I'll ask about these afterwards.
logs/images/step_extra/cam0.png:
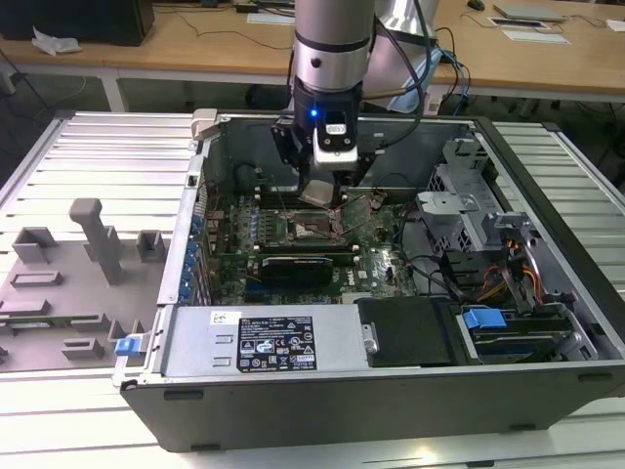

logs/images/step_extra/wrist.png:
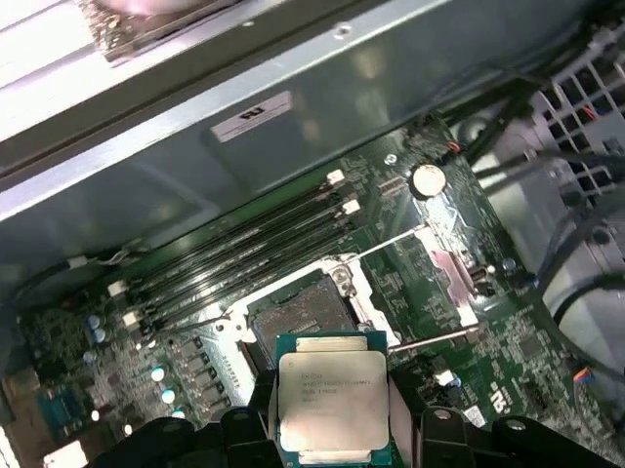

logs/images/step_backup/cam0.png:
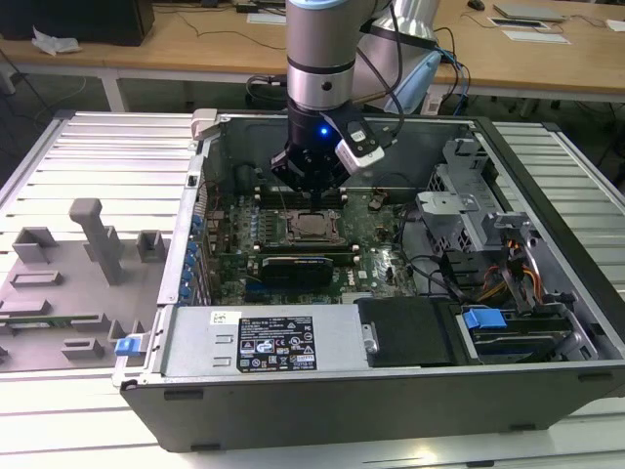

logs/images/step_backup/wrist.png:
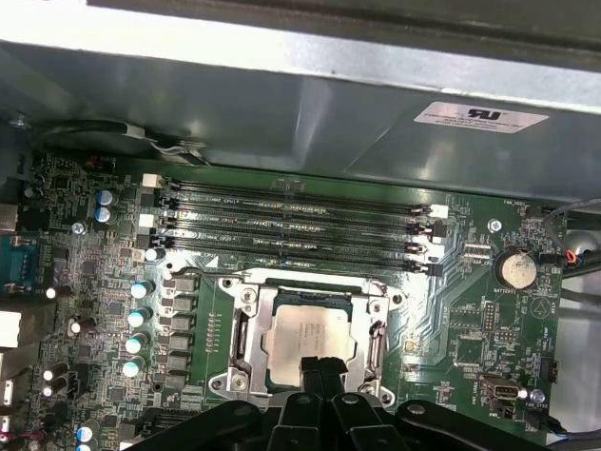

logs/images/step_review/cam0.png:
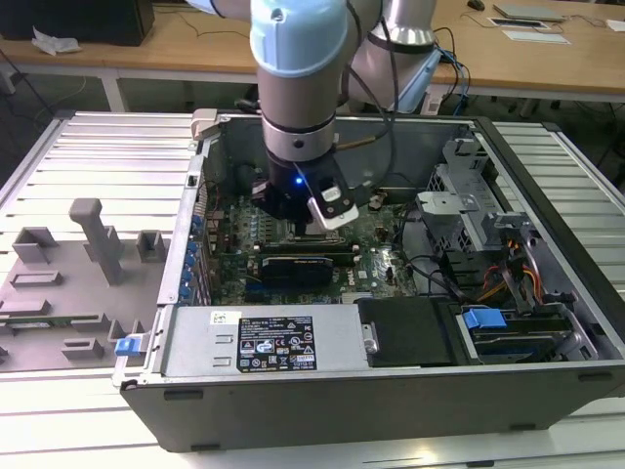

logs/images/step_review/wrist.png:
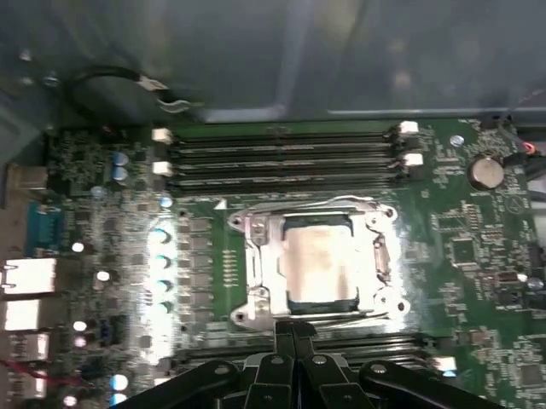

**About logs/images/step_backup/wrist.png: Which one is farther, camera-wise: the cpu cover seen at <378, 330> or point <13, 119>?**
The cpu cover seen at <378, 330>

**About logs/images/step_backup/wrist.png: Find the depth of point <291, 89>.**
Roughly 10.0 cm

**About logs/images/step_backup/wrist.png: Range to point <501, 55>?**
Roughly 6.1 cm

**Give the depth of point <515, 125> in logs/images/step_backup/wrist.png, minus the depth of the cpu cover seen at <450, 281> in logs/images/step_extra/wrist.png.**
-14.0 cm

